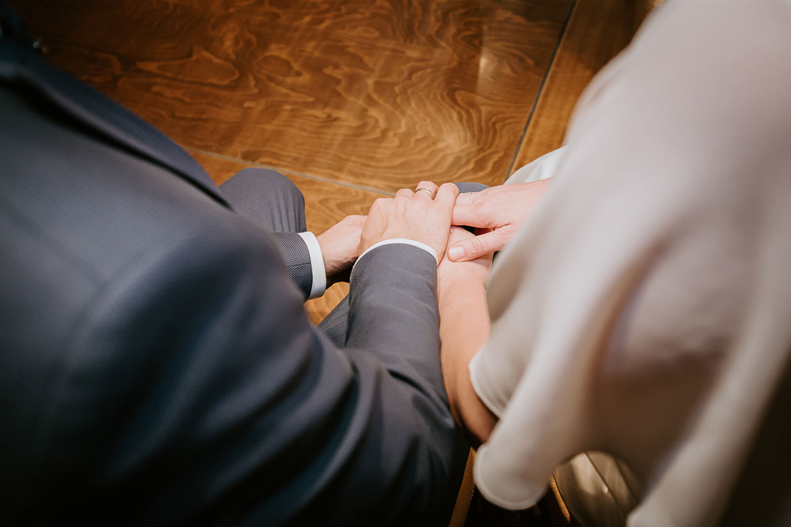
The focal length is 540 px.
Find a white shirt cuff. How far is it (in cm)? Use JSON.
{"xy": [400, 241], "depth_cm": 58.0}
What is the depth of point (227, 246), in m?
0.30
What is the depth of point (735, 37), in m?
0.28
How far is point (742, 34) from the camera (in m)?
0.28
